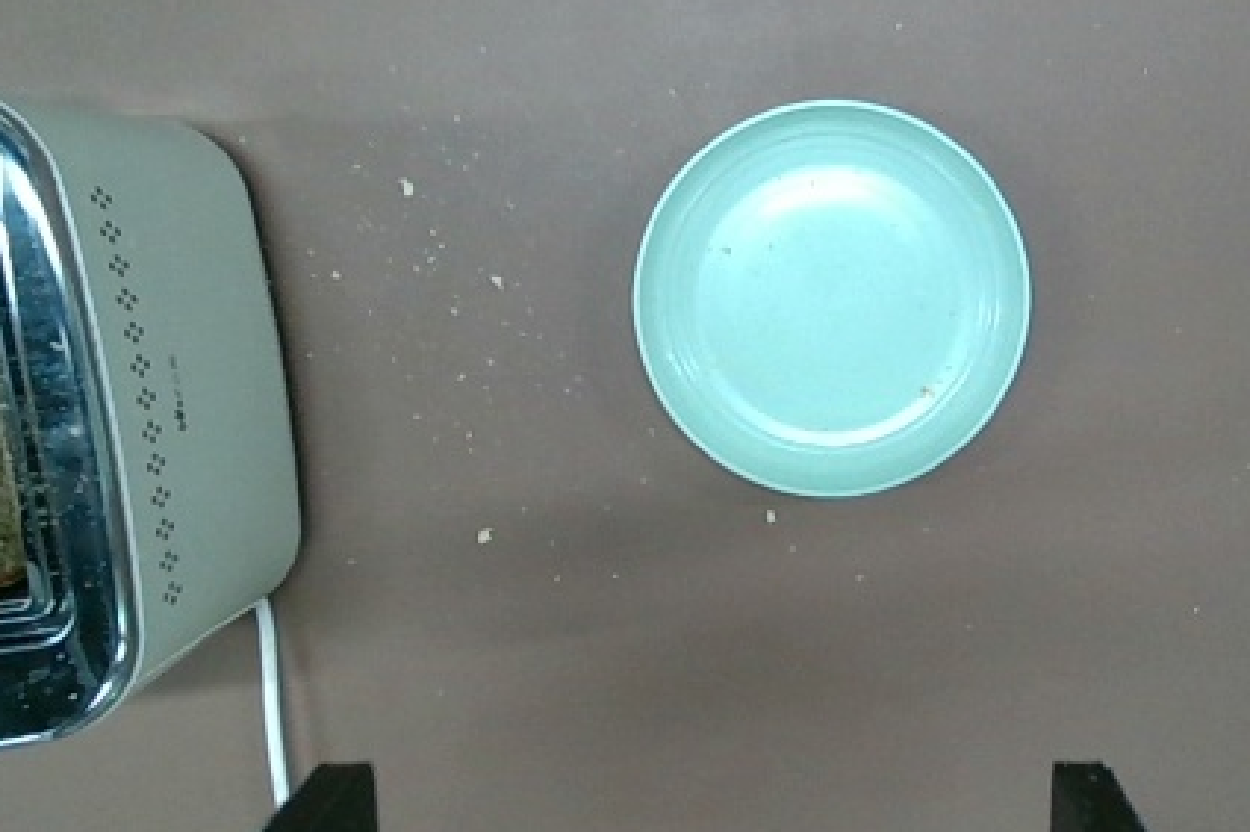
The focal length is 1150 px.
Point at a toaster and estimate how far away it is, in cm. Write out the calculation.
Location: (89, 231)
Opposite edges: (69, 104), (69, 730)
Apparent span = 730 - 104 = 626 px
Physical span ≈ 24.2 cm
Distance = focal length · physical span / apparent span = 1150 · 24.2 / 626 = 44.5 cm
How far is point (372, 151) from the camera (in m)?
0.58
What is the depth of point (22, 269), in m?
0.41
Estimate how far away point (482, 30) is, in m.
0.57
